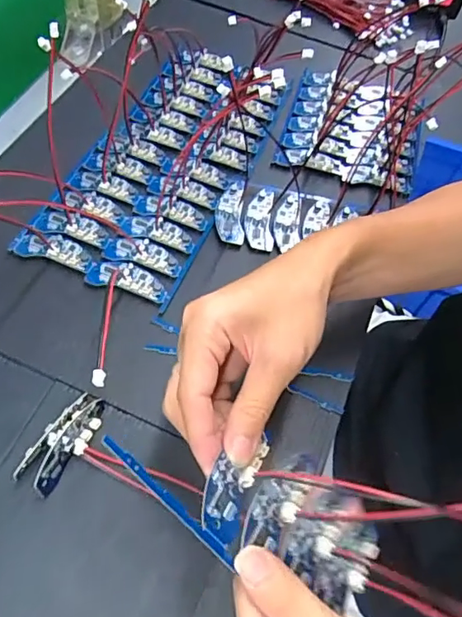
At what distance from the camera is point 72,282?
1.356ft

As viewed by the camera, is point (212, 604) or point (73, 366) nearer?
point (212, 604)

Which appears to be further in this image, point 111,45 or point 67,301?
point 111,45

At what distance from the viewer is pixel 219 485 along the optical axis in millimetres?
265

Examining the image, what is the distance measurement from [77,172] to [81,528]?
0.972 feet

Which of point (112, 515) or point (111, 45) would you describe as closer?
point (112, 515)

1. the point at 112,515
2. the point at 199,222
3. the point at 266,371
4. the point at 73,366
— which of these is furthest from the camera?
the point at 199,222

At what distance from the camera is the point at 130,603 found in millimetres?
322

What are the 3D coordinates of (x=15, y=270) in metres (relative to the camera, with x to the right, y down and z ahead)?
(-0.174, -0.033, 0.416)

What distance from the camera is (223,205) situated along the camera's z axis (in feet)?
1.473

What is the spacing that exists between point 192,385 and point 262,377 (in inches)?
1.47

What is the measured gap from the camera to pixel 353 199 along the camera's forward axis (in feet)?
1.543

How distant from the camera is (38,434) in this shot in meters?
0.356

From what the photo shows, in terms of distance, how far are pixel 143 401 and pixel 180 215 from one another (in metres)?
0.165

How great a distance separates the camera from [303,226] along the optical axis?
1.470ft

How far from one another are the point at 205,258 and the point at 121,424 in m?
0.148

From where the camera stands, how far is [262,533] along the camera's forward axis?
0.874 feet

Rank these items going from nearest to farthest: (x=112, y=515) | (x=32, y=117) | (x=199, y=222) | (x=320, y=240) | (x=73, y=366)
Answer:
(x=320, y=240) → (x=112, y=515) → (x=73, y=366) → (x=199, y=222) → (x=32, y=117)

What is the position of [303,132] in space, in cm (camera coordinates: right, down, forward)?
(7.5, -18.2, 50.7)

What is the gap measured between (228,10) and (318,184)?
0.302 meters

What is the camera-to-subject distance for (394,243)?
0.327m

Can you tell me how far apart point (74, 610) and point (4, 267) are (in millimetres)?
249

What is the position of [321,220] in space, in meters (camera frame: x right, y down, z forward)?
(0.081, -0.081, 0.450)
